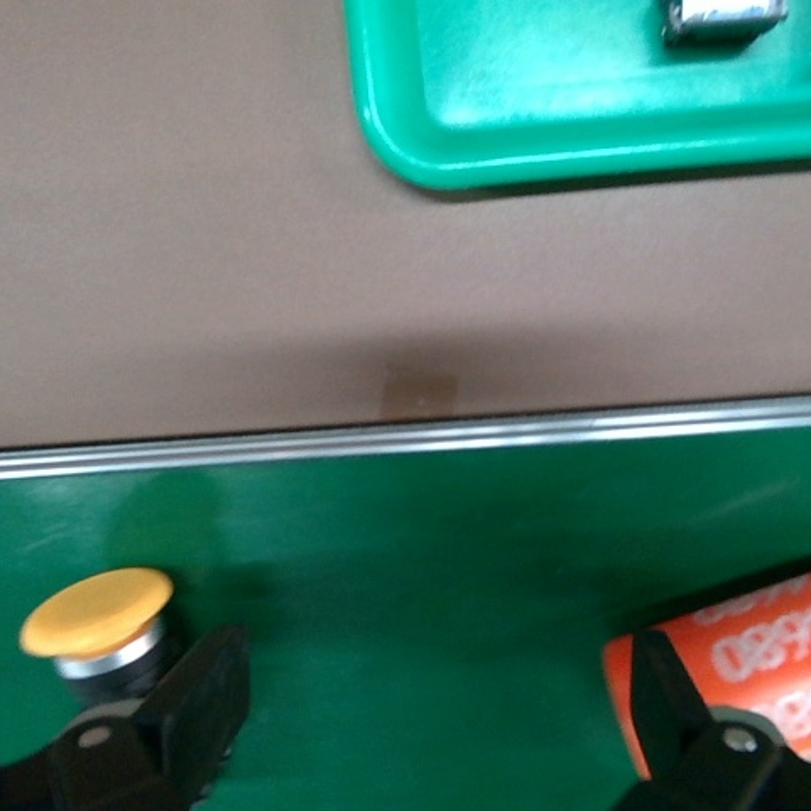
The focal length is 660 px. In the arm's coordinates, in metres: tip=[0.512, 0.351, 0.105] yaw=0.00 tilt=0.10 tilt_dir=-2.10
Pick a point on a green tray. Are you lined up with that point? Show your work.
Green tray: at (478, 92)
Where the gripper would land: (459, 573)
Offset right in the image ≈ 0.004 m
Offset up in the image ≈ 0.157 m
Image right, in the arm's axes = (cos(yaw), sin(yaw)) = (cos(0.00), sin(0.00)) = (1.000, 0.000)
Image up, in the arm's axes = (-sin(yaw), cos(yaw)) = (0.000, 1.000)
Move = offset right × image right + offset up × image up = 0.004 × (1.000, 0.000) + 0.157 × (0.000, 1.000) = (0.004, 0.157) m
Goal = tip + move = (0.512, 0.351) + (0.004, 0.157) = (0.516, 0.508) m
Distance to move = √(0.004² + 0.157²) = 0.157 m
Lined up (within 0.02 m)? 0.157 ≥ 0.02, so no
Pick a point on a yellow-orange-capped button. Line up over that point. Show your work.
Yellow-orange-capped button: at (88, 620)
Where the gripper would land: (459, 573)
Offset right in the image ≈ -0.105 m
Offset up in the image ≈ -0.004 m
Image right, in the arm's axes = (cos(yaw), sin(yaw)) = (cos(0.00), sin(0.00)) = (1.000, 0.000)
Image up, in the arm's axes = (-sin(yaw), cos(yaw)) = (0.000, 1.000)
Move = offset right × image right + offset up × image up = -0.105 × (1.000, 0.000) + (-0.004) × (0.000, 1.000) = (-0.105, -0.004) m
Goal = tip + move = (0.512, 0.351) + (-0.105, -0.004) = (0.407, 0.347) m
Distance to move = √((-0.105)² + (-0.004)²) = 0.105 m
Lined up before moving (within 0.02 m)? 0.105 ≥ 0.02, so no
